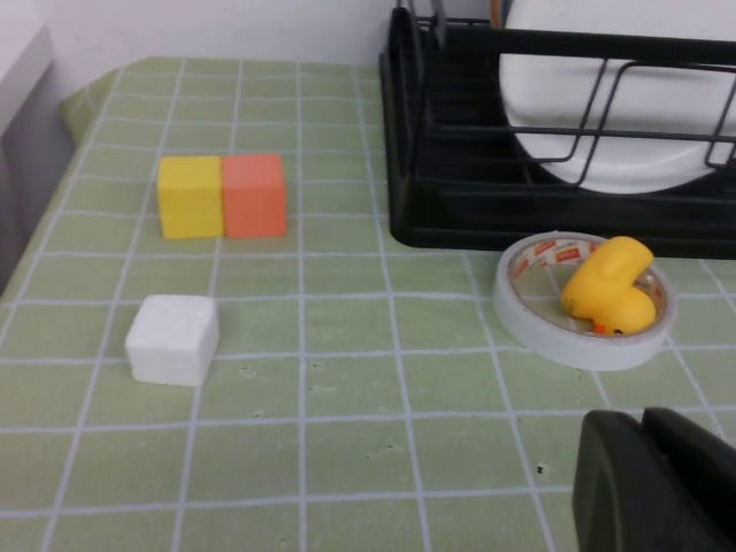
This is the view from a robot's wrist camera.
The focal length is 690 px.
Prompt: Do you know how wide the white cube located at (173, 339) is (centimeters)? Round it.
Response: Close to 4 cm.

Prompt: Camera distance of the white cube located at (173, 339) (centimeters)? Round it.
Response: Around 33 cm.

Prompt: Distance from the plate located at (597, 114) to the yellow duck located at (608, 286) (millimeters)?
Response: Somewhere around 137 mm.

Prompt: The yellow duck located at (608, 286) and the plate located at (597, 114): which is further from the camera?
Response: The plate is deeper.

